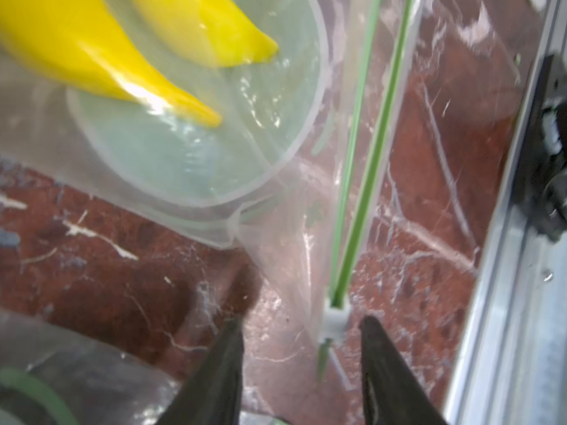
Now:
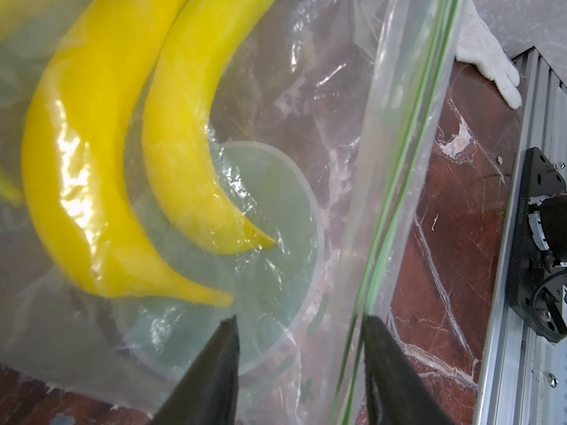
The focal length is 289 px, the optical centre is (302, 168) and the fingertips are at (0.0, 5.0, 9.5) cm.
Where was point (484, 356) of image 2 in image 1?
[486, 246]
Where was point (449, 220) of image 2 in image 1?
[461, 108]
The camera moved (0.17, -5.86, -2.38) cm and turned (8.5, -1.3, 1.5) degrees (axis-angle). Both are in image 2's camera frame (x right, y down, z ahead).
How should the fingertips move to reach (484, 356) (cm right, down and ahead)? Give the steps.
Match in image 1: (486, 246)
Lens distortion: small, but non-square pixels can throw off triangulation
Estimated depth ~ 23.7 cm
Right of the camera ~ 15.1 cm
Down from the camera ~ 14.5 cm
From the fingertips = (right, down, depth) - fingertips = (15.1, 14.5, 23.7) - (0.0, 5.0, 9.5) = (15.1, 9.5, 14.2) cm
Would closing now pinch that exact spot? no
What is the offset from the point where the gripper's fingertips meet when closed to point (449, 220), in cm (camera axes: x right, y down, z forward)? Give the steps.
Match in image 1: (461, 108)
Lens distortion: small, but non-square pixels can throw off triangulation
Estimated depth ~ 26.2 cm
Right of the camera ~ 13.3 cm
Down from the camera ~ 4.4 cm
From the fingertips = (right, down, depth) - fingertips = (13.3, 4.4, 26.2) - (0.0, 5.0, 9.5) = (13.3, -0.6, 16.7) cm
Would closing now pinch that exact spot? no
